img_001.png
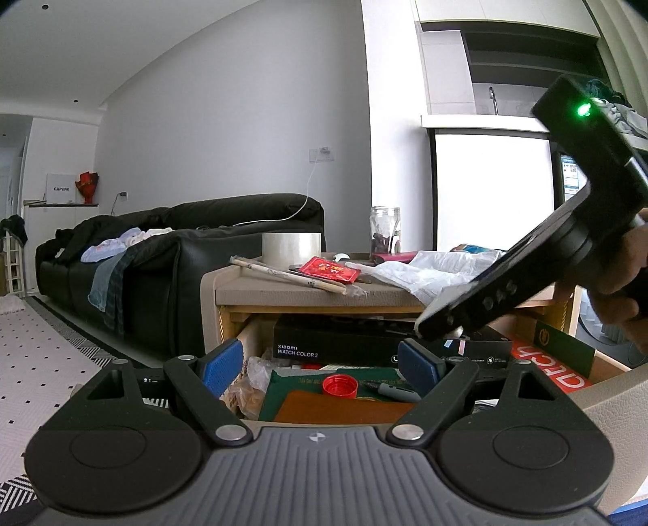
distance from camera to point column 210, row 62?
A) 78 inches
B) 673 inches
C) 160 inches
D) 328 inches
A
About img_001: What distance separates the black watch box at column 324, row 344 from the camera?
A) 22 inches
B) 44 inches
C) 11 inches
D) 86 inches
C
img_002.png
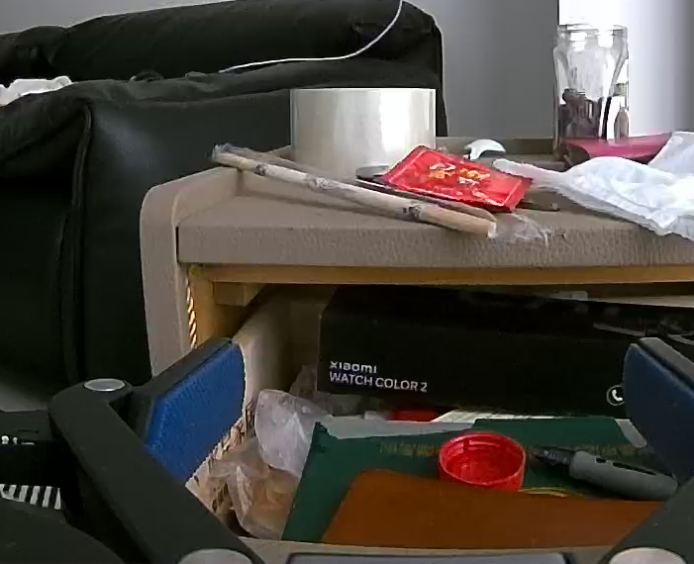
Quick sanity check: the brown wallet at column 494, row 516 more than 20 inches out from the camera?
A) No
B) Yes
A
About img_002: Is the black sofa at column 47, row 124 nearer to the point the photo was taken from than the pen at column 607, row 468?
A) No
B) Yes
A
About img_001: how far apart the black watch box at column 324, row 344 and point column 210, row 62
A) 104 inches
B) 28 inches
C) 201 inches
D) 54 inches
A
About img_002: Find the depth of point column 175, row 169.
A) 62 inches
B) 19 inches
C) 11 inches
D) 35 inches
D
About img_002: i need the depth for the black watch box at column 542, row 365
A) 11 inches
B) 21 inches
A
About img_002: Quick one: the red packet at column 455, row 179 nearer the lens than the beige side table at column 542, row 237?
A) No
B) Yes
A
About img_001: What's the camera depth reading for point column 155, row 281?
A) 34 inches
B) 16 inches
A
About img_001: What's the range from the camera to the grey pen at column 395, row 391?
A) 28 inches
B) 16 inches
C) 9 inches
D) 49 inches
C
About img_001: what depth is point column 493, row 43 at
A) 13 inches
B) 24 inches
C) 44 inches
C
